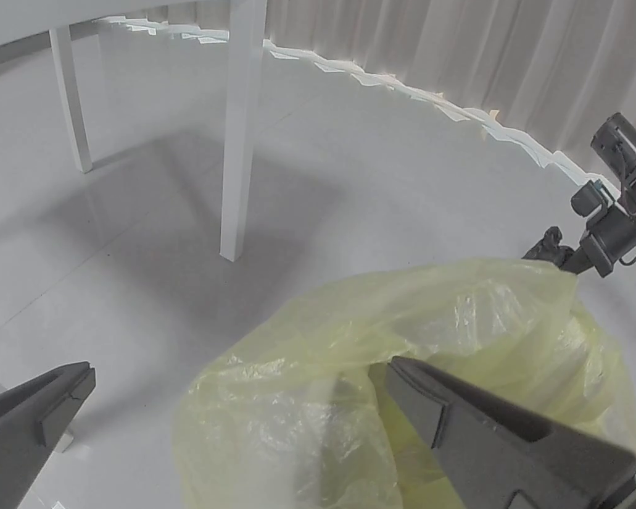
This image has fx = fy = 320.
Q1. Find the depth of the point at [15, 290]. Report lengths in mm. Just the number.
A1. 323

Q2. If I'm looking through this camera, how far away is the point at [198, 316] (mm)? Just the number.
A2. 398

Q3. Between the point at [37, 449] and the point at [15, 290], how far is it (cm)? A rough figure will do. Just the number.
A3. 44

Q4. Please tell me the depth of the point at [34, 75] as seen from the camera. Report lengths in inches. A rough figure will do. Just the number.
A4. 29

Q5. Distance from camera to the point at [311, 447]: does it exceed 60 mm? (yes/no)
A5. yes

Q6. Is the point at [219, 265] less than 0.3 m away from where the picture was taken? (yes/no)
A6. no

